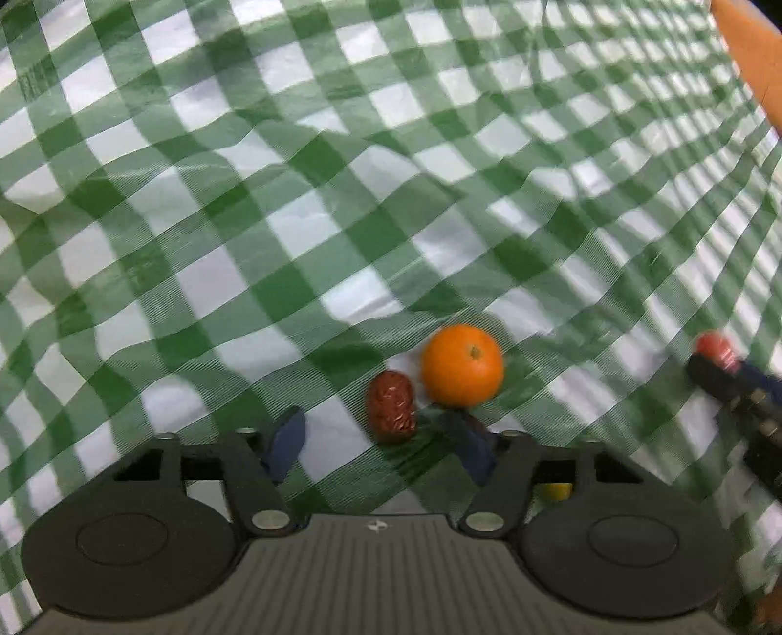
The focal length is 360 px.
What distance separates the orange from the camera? 149 mm.
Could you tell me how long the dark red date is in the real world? 33 mm.
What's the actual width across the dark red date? 22 mm.
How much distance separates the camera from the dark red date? 152 mm.
